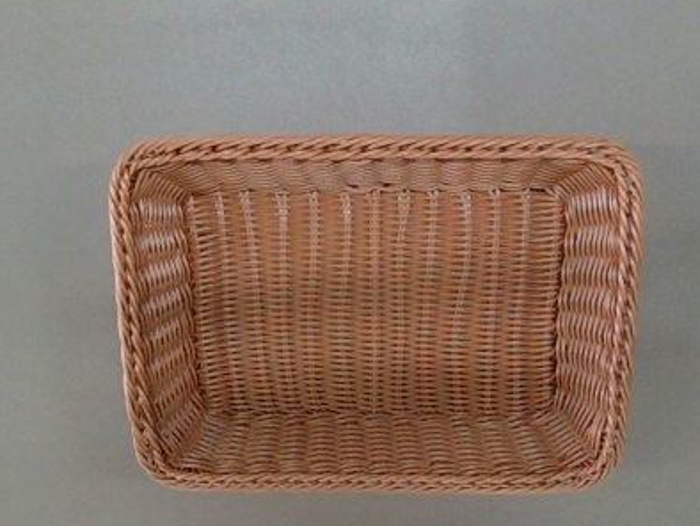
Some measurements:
Tell me the distance between the camera and pixel x=173, y=96. Reply in plain English.
The range from the camera to pixel x=173, y=96 is 49.1 centimeters.
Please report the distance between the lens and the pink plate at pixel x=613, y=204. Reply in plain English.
I don't see a pink plate.
Work out how far the brown basket at pixel x=153, y=292 is from the camera's viewpoint. Reply in plain English.
The depth of the brown basket at pixel x=153, y=292 is 47.1 centimeters.
Estimate depth: pixel x=208, y=166. Reply in plain English.
The range from the camera to pixel x=208, y=166 is 45.2 centimeters.
